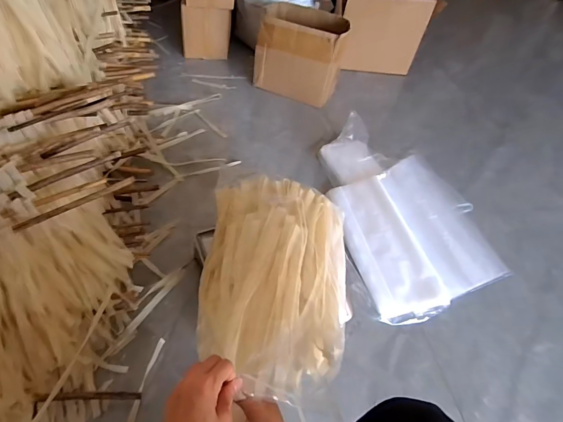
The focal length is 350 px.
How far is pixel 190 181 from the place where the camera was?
1173 millimetres

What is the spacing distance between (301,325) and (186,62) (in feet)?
5.06

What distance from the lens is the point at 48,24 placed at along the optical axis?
0.88 meters

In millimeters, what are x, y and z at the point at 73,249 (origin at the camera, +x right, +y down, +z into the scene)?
(-449, 82, 733)

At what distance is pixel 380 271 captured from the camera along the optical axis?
1.05m

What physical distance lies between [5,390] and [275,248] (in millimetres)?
584

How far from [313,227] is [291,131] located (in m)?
0.86

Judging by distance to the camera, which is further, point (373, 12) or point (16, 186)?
point (373, 12)

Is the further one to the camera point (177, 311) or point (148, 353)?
point (177, 311)

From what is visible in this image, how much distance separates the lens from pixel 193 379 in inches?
15.62

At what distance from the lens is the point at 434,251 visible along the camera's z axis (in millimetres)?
1120

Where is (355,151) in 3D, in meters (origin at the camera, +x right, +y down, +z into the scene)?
(0.274, -0.225, 1.357)

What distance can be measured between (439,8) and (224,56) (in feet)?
3.65

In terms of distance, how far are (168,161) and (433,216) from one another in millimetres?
896

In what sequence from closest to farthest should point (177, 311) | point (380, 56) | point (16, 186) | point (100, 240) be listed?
point (16, 186) < point (100, 240) < point (177, 311) < point (380, 56)

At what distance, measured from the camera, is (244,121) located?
149.9 cm

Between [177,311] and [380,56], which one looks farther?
[380,56]

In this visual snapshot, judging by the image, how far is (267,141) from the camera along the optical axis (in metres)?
1.47

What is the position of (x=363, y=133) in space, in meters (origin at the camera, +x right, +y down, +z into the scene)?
(0.310, -0.298, 1.378)

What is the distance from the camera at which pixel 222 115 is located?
149.0 cm

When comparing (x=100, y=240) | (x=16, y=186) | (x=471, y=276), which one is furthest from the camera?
(x=471, y=276)

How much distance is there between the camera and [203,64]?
5.652 ft

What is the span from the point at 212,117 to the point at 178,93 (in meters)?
0.40
